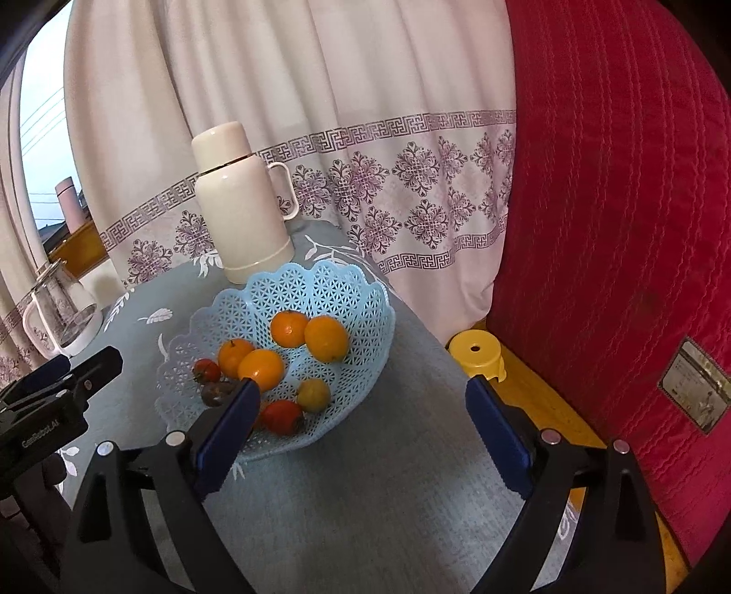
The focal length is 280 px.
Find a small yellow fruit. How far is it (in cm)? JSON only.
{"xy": [314, 393], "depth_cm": 19.6}
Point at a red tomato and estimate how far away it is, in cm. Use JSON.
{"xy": [206, 368], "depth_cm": 22.1}
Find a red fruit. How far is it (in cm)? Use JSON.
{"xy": [282, 417], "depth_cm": 17.5}
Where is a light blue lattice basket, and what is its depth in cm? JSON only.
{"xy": [361, 293], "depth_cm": 25.3}
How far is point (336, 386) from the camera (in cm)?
22.5
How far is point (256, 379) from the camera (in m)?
0.213
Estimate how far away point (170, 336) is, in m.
0.328
